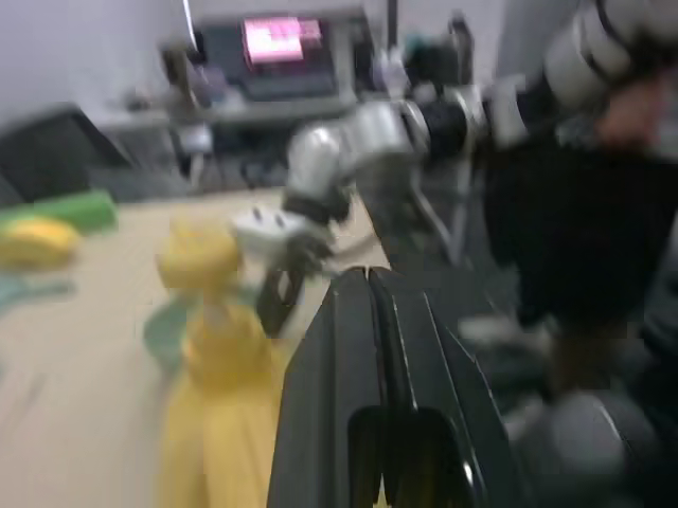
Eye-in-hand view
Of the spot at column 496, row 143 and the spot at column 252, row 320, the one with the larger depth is the spot at column 496, row 143.
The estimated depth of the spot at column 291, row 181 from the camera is 37.4 centimetres.
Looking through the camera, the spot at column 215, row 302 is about 25.5 centimetres away.
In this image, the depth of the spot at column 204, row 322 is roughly 25.5 centimetres.
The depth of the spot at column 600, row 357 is 94.0 centimetres.
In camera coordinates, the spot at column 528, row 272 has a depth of 89.8 centimetres.
